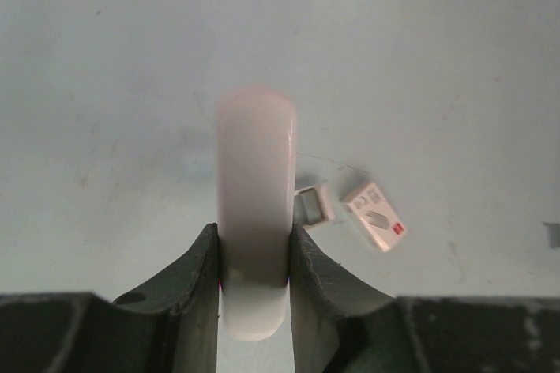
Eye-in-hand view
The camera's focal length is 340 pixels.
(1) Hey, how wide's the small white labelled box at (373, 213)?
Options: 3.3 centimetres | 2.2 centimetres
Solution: 3.3 centimetres
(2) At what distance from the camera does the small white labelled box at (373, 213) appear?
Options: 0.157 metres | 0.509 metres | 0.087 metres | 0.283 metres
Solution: 0.283 metres
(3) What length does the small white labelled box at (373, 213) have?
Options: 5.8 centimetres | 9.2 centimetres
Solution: 5.8 centimetres
